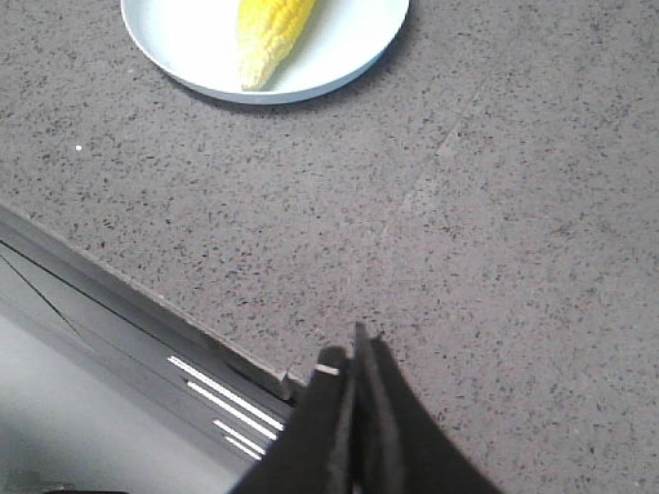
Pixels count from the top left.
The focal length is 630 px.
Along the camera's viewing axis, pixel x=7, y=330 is 1.118 meters out.
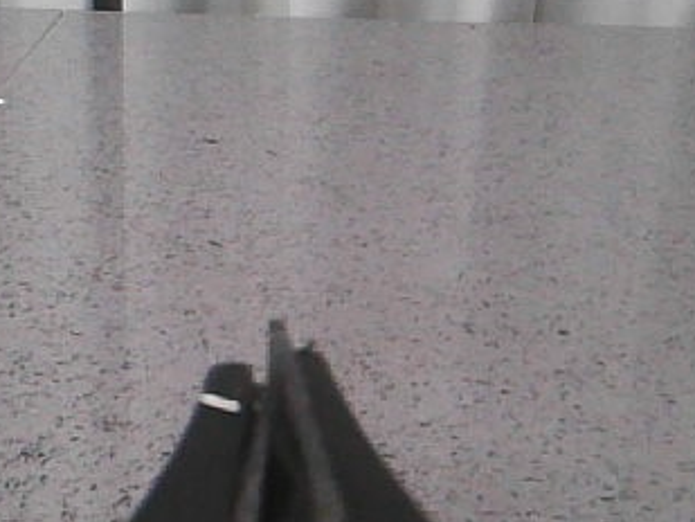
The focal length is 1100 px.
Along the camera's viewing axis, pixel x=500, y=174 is 0.480 meters out.
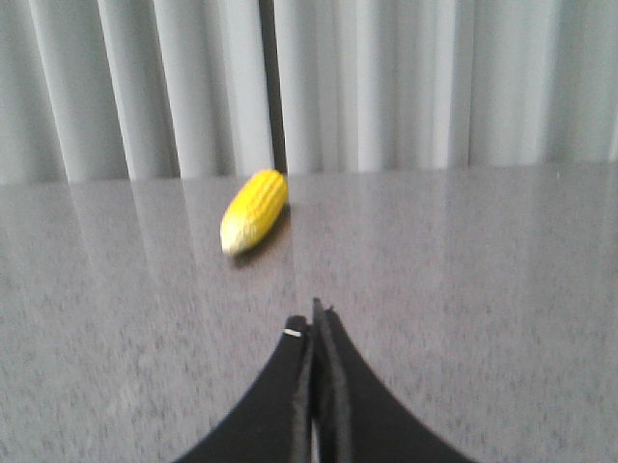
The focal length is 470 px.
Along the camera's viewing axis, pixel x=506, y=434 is 0.232 meters out.
